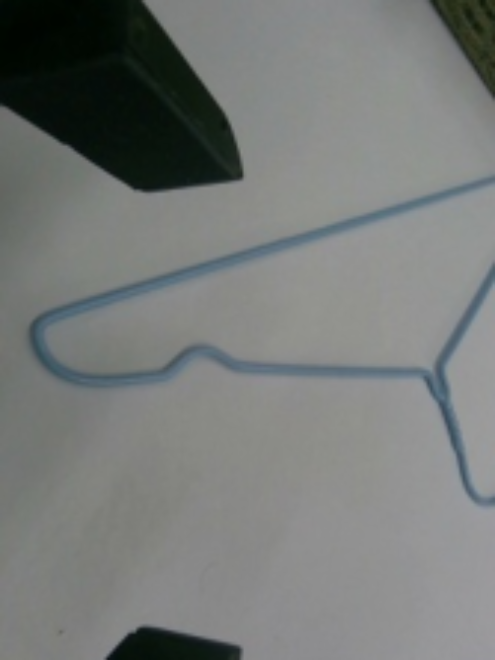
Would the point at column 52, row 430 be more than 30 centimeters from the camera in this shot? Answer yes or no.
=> no
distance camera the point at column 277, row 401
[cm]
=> 22.4
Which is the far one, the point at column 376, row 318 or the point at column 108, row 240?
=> point at column 376, row 318
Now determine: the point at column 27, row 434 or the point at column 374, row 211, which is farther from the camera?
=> point at column 374, row 211
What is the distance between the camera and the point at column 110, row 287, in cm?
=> 19.7
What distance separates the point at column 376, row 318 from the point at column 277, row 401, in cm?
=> 8.3
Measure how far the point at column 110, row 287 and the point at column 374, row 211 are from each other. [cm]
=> 16.5
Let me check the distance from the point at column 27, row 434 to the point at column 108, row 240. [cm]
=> 8.8
